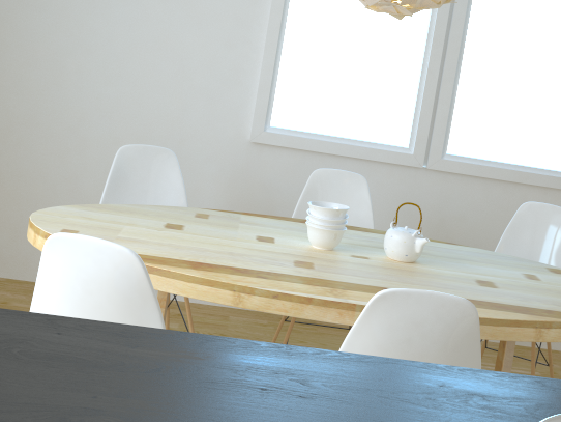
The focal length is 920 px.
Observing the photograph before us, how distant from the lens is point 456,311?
7.30 feet

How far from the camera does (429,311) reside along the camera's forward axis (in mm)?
2224

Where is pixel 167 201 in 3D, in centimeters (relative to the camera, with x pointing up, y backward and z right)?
(4, -408, -49)

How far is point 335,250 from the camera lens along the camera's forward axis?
11.0ft

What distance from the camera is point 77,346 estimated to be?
1.38m

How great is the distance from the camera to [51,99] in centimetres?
481

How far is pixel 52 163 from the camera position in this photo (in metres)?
4.87

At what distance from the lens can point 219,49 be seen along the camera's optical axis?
4771mm

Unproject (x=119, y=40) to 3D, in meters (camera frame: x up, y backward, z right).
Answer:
(0.88, -4.76, -0.83)

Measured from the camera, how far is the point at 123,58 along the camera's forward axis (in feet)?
15.7

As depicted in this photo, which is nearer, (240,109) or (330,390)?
(330,390)

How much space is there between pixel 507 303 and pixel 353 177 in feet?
4.67

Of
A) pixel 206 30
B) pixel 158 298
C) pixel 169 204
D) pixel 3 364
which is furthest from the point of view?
pixel 206 30

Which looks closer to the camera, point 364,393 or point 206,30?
point 364,393

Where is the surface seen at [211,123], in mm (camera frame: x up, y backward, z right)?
(457, -4840, -359)

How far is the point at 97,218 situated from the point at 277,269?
0.73 meters

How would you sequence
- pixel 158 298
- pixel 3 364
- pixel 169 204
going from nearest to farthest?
pixel 3 364
pixel 158 298
pixel 169 204

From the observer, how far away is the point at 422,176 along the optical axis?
490cm

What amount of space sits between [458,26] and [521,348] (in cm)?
179

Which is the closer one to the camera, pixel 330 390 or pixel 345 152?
pixel 330 390

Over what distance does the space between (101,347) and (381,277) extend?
1.74 meters

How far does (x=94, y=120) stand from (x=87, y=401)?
12.4 ft

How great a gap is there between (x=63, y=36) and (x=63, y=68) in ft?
0.54
